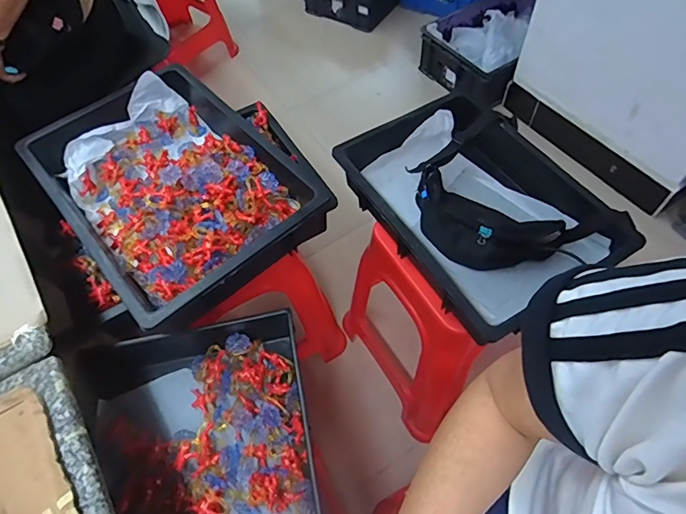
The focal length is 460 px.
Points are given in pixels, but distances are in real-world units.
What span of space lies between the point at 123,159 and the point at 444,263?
0.614 metres

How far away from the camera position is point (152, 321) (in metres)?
0.604

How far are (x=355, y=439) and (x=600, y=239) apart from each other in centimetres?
73.9

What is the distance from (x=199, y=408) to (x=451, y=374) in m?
0.472

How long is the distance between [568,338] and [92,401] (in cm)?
70.7

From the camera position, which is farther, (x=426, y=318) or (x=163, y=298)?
(x=426, y=318)

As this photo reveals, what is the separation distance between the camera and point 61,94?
3.518ft

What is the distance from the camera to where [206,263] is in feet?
2.304

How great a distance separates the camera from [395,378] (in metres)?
1.096

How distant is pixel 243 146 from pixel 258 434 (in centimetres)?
47.0

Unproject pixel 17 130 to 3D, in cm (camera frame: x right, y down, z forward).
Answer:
(-71.3, -27.8, 101.7)

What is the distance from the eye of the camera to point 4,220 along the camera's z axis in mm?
598

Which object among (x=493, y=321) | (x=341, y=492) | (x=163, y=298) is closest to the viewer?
(x=163, y=298)

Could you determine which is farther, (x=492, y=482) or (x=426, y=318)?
(x=426, y=318)

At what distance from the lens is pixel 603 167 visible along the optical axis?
155.8cm

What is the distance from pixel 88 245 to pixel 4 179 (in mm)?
428

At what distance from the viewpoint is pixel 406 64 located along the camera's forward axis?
2017mm

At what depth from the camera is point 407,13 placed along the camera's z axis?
7.332 ft

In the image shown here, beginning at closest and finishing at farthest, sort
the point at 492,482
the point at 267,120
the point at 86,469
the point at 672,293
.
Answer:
the point at 672,293 → the point at 492,482 → the point at 86,469 → the point at 267,120

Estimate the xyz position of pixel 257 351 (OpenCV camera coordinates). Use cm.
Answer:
(-13.9, 15.4, 75.7)

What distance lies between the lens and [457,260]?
83.0cm

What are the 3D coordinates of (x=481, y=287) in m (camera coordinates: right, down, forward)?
(0.238, 0.052, 0.797)

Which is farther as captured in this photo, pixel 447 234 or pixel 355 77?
pixel 355 77
